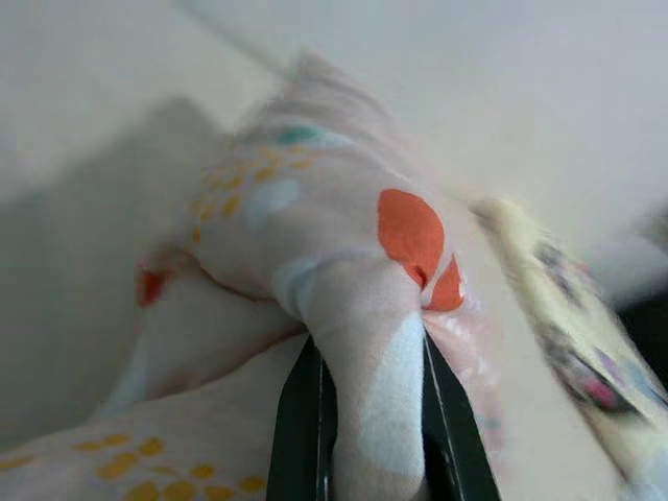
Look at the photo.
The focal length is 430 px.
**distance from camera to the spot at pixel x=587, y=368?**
about 87.1 cm

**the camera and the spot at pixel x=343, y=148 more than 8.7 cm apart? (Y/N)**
Y

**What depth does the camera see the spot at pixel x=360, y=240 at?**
about 8.9 cm

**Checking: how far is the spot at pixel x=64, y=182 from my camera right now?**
about 29.0 cm

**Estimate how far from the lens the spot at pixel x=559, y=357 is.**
about 89.6 cm

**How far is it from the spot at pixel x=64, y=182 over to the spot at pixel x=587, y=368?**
about 96.5 cm

